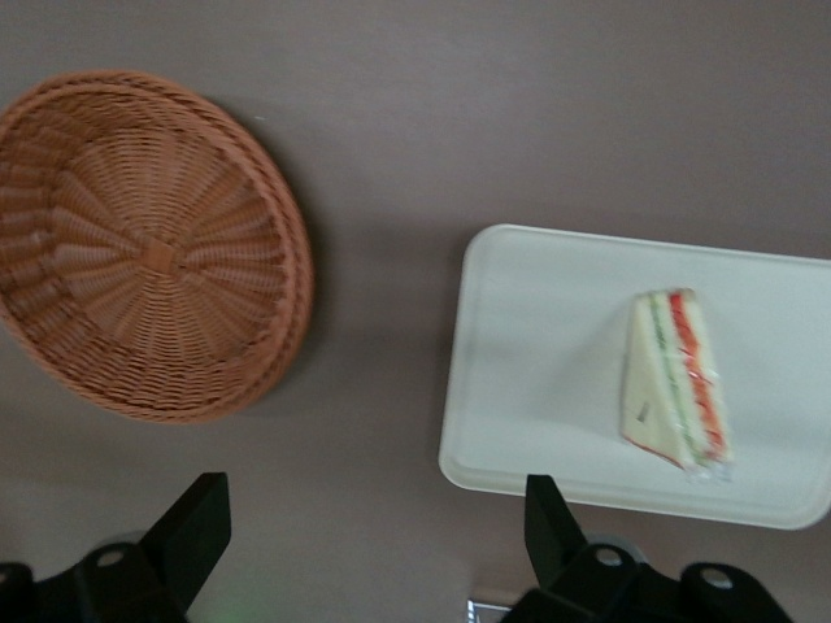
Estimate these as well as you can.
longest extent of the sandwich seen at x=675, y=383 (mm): 145
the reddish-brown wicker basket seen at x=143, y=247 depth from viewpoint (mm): 447
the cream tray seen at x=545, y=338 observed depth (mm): 456
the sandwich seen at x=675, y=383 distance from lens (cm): 40
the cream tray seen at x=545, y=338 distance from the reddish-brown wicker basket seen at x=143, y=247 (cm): 37
